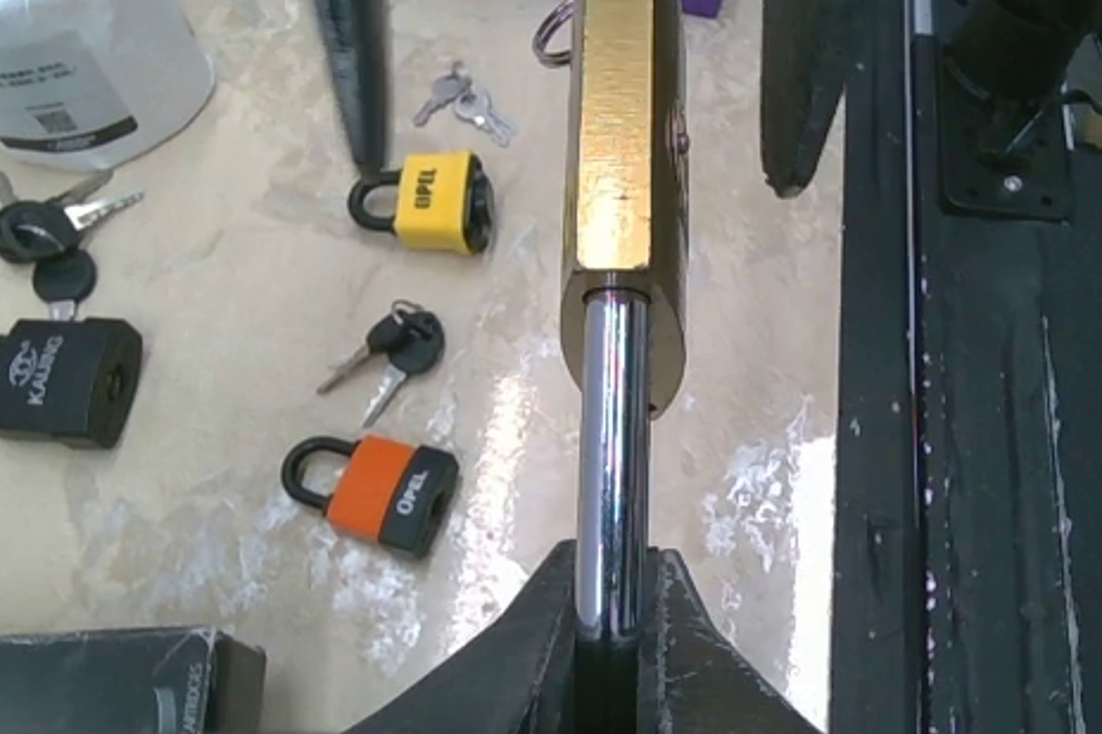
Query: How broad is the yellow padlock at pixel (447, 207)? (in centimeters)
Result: About 4.7 centimeters.
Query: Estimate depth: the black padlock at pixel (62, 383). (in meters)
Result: About 0.387 meters from the camera.
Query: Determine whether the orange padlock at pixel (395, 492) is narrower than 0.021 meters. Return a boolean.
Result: False
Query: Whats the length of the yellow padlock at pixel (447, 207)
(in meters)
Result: Roughly 0.073 meters at its longest.
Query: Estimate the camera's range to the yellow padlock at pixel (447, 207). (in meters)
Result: The yellow padlock at pixel (447, 207) sits about 0.437 meters away.
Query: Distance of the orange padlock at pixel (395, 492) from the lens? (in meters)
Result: Maybe 0.381 meters.
